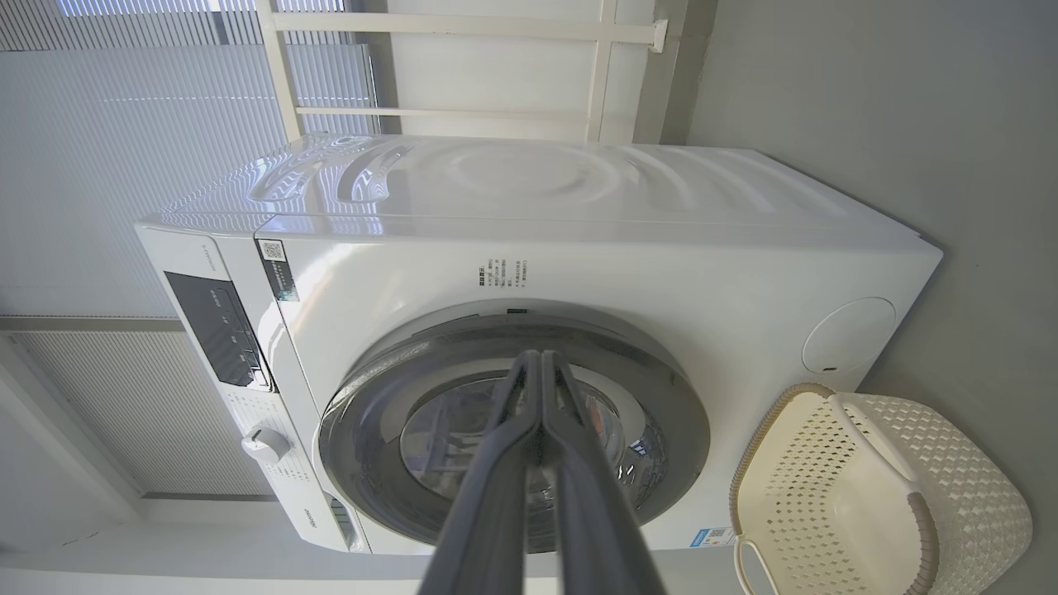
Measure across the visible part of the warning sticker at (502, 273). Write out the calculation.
Real size ~ 4.6 cm
Opposite edges: (478, 271), (527, 275)
Size in pixels = sqrt((527 - 478)**2 + (275 - 271)**2) = 49 px
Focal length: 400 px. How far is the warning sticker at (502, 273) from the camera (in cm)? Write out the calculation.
Depth = focal length * real size / size in pixels = 400 * 4.6 / 49 = 37.6 cm
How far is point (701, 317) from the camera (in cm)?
40.4
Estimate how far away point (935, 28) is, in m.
0.382
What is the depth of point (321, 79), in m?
0.985
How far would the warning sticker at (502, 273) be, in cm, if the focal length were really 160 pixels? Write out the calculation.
Depth = focal length * real size / size in pixels = 160 * 4.6 / 49 = 15.0 cm
